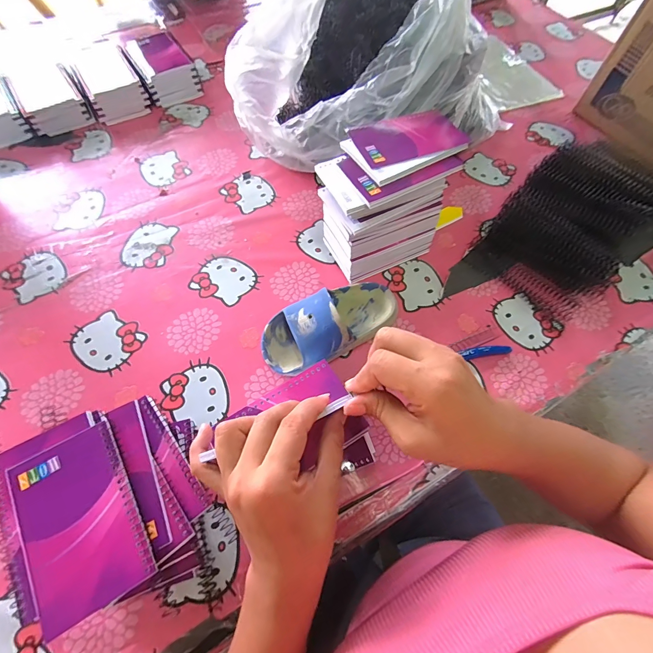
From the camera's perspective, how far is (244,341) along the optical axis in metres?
0.427

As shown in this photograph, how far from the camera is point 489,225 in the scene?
50.3cm

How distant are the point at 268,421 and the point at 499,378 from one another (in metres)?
0.305

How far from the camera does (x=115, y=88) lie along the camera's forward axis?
581mm

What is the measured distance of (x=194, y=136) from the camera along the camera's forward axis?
23.78 inches

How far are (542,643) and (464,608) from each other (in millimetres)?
40

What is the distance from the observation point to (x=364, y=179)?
0.379m

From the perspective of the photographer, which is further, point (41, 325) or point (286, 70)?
point (286, 70)

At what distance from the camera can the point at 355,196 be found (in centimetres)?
37.3

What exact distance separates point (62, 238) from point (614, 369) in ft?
5.593

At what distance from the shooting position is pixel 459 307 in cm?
45.0

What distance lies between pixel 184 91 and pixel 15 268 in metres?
0.434

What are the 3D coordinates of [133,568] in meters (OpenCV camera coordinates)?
(-0.146, 0.183, 0.255)

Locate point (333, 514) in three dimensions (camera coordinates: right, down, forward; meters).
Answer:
(0.004, 0.122, 0.219)

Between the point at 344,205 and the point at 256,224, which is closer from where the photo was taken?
the point at 344,205

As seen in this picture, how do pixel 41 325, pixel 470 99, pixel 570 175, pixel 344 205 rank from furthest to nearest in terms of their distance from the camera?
1. pixel 470 99
2. pixel 570 175
3. pixel 41 325
4. pixel 344 205

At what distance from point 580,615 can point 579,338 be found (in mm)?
355

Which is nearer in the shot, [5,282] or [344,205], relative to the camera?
[344,205]

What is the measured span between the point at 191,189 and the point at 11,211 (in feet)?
0.880

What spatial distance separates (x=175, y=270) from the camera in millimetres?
475

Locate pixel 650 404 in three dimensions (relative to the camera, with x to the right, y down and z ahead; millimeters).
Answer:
(1214, 291, 1258)

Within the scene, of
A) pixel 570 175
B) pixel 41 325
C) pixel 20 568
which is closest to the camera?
pixel 20 568

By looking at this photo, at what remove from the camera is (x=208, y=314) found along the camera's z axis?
44.4 centimetres
